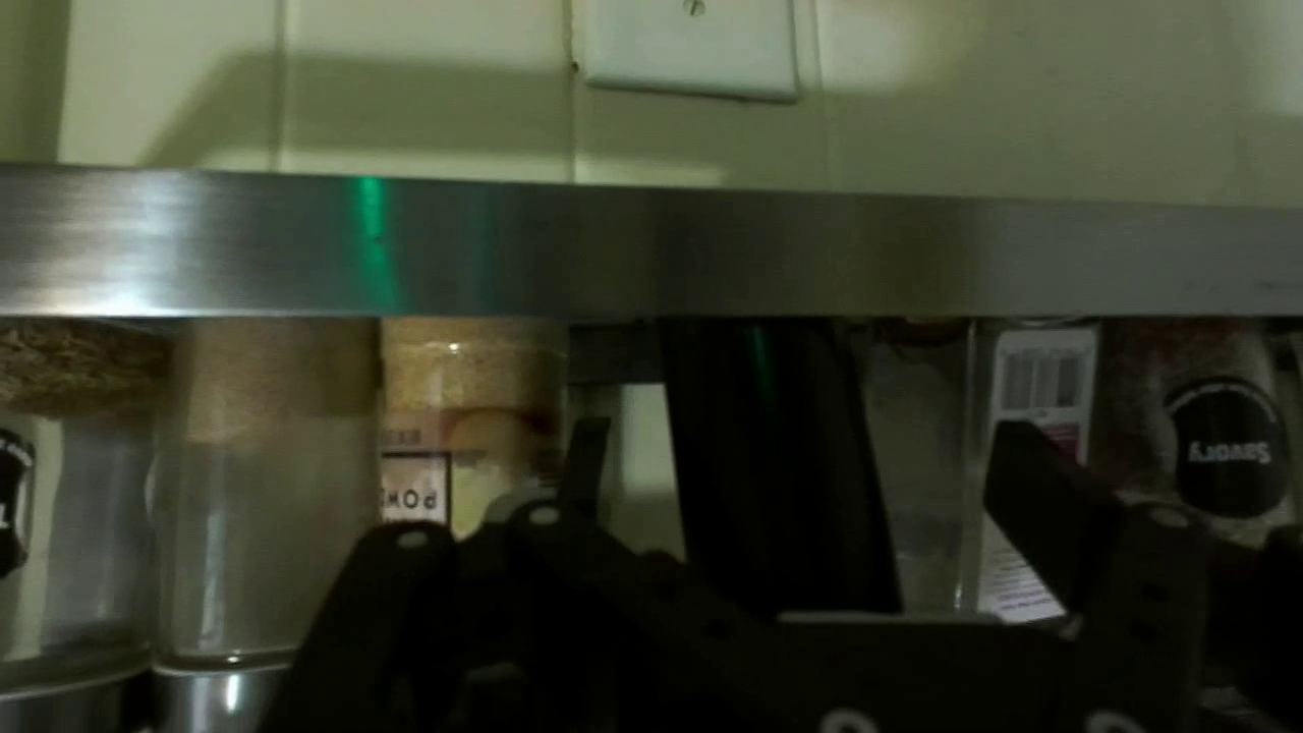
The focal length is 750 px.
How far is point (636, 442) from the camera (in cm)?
21.4
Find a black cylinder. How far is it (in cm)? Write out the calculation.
Location: (778, 468)
Endpoints: (676, 481), (871, 453)
Apparent span = sqrt((871 - 676)**2 + (481 - 453)**2) = 197 px
Actual span ~ 3.7 cm
Depth = focal length * actual span / apparent span = 750 * 3.7 / 197 = 14.1 cm
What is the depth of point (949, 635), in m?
0.093
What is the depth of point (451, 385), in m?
0.159
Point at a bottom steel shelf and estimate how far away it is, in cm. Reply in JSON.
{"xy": [653, 248], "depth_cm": 13.4}
